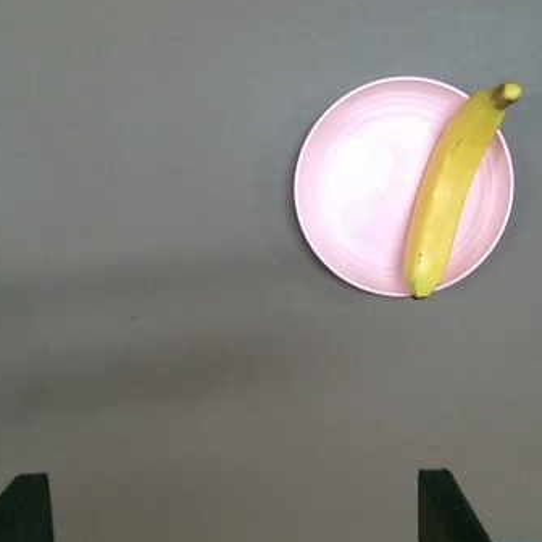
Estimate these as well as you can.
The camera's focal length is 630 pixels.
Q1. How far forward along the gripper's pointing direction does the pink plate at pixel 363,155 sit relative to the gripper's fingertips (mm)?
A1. 427 mm

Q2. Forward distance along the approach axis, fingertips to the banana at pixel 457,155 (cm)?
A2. 38.0 cm

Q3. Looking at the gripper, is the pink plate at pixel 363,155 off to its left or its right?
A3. right

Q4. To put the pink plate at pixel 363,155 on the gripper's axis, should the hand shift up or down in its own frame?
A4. up

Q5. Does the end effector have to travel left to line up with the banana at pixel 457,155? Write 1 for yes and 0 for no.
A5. 0

